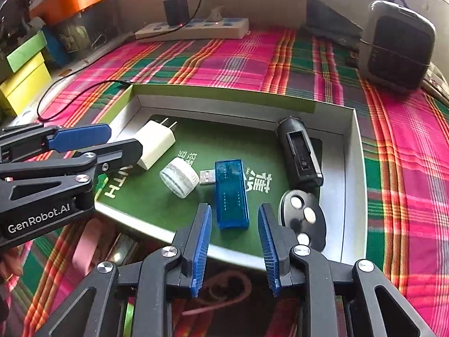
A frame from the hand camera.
Would a person facing the camera need to reach to their right to get the charger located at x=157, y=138?
yes
Which sits closer to the frame's left border: the translucent blue USB dongle or the charger?
the charger
Measuring distance in pixels from the image's bottom edge, which of the translucent blue USB dongle or the charger is farther?
the charger
Reading the photo as a north-up map, which of the translucent blue USB dongle or the charger would you reach first when walking in from its southern edge?
the translucent blue USB dongle
